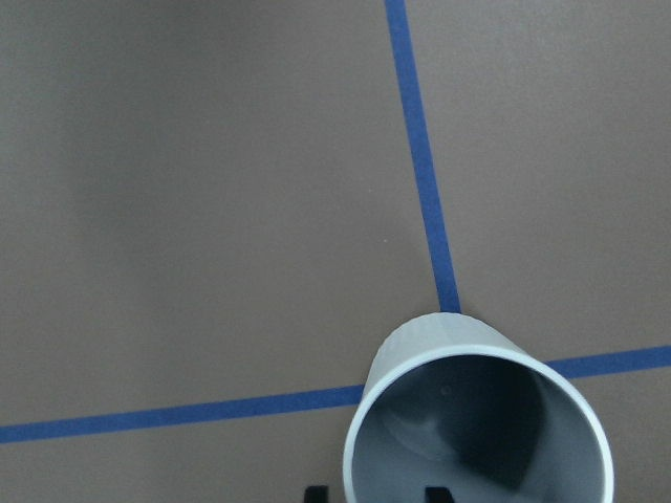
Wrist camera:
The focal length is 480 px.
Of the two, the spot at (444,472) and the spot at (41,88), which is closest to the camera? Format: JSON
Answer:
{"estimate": "spot at (444,472)"}
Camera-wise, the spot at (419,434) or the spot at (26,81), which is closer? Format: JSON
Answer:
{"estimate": "spot at (419,434)"}
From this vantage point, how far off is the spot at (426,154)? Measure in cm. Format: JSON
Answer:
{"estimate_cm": 25.6}
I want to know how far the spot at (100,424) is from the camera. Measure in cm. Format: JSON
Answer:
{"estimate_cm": 28.8}
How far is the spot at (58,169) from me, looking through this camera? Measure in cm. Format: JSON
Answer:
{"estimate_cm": 28.9}
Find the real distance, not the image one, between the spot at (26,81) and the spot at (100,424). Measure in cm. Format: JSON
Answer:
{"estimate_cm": 21.1}
